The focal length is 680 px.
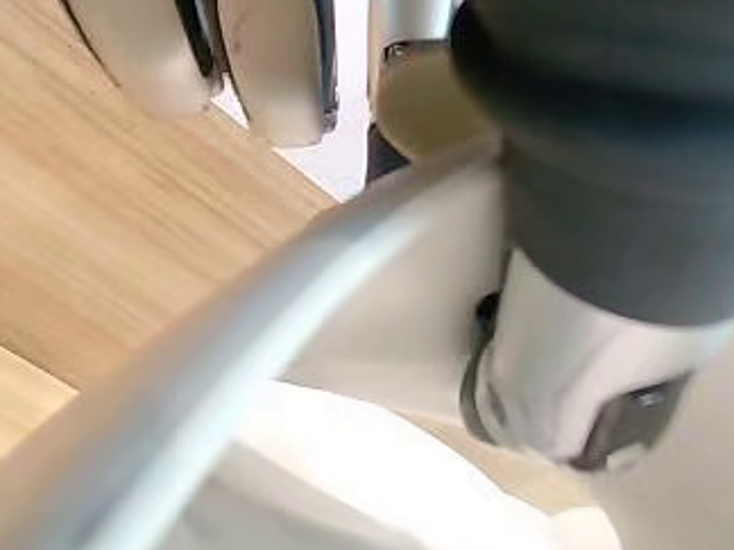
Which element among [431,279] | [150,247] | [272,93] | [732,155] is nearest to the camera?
[732,155]

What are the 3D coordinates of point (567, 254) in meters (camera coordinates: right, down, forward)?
(0.019, -0.002, 0.067)

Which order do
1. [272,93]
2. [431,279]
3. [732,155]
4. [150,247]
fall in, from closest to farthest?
[732,155], [431,279], [272,93], [150,247]

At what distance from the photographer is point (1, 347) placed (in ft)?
0.41

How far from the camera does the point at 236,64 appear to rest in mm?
98

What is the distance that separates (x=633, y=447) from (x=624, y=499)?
7.0 cm

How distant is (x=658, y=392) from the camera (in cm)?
7.7

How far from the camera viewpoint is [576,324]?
0.237 feet

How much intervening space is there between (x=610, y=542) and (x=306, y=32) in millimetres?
135

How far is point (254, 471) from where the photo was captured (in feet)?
0.46

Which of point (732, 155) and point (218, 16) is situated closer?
point (732, 155)

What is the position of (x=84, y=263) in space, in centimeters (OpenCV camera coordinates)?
(-5.4, -0.2, 13.1)

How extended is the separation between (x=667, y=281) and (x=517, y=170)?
17 mm

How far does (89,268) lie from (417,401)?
73 millimetres

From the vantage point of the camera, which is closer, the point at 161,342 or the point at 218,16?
the point at 161,342

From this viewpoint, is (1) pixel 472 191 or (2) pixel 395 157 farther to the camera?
(2) pixel 395 157

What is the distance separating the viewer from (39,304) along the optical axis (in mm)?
128

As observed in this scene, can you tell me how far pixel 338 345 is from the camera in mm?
84

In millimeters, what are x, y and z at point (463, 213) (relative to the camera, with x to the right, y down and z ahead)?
(11, -7, 75)

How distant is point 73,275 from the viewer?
0.13 metres

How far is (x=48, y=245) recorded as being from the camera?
127mm

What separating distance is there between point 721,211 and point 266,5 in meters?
0.06
